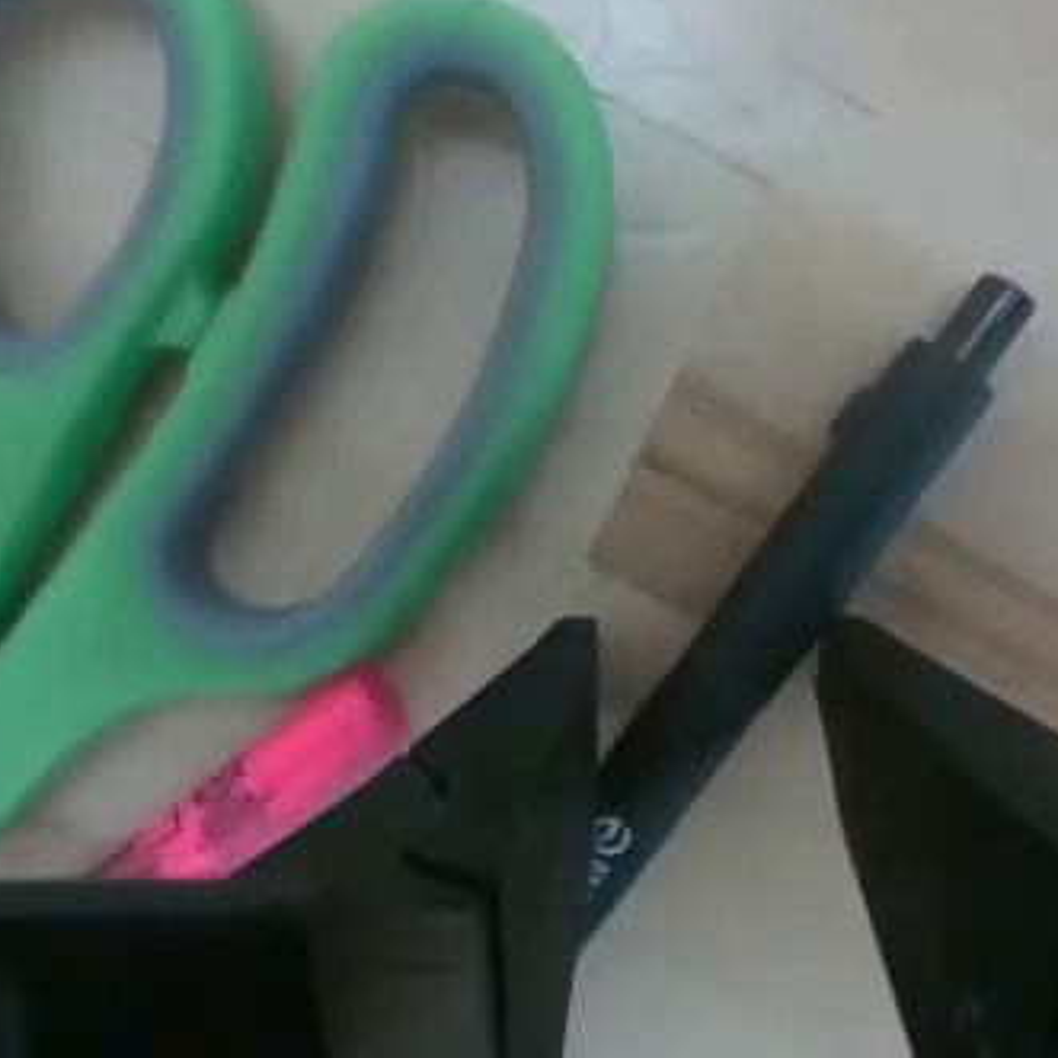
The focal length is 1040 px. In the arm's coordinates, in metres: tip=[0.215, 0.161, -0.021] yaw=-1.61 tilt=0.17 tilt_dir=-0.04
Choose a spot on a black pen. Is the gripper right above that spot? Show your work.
Black pen: at (823, 560)
Going straight down, the gripper lands at: (718, 665)
Offset right in the image ≈ 0.008 m
Offset up in the image ≈ 0.014 m
Image right, in the arm's axes = (cos(yaw), sin(yaw)) = (cos(-1.61), sin(-1.61)) = (-0.039, -0.999)
Image up, in the arm's axes = (-sin(yaw), cos(yaw)) = (0.999, -0.039)
Move = offset right × image right + offset up × image up = 0.008 × (-0.039, -0.999) + 0.014 × (0.999, -0.039) = (0.014, -0.009) m
Target = tip + move = (0.215, 0.161) + (0.014, -0.009) = (0.229, 0.152) m
Distance to move = √(0.014² + (-0.009)²) = 0.017 m
Lined up (within 0.02 m)? 0.017 < 0.02, so yes
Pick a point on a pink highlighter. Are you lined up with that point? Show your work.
Pink highlighter: at (247, 813)
Going straight down, the gripper lands at: (718, 665)
Offset right in the image ≈ -0.047 m
Offset up in the image ≈ -0.012 m
Image right, in the arm's axes = (cos(yaw), sin(yaw)) = (cos(-1.61), sin(-1.61)) = (-0.039, -0.999)
Image up, in the arm's axes = (-sin(yaw), cos(yaw)) = (0.999, -0.039)
Move = offset right × image right + offset up × image up = -0.047 × (-0.039, -0.999) + (-0.012) × (0.999, -0.039) = (-0.010, 0.047) m
Target = tip + move = (0.215, 0.161) + (-0.010, 0.047) = (0.205, 0.208) m
Distance to move = √((-0.010)² + 0.047²) = 0.048 m
Lined up (within 0.02 m)? 0.048 ≥ 0.02, so no
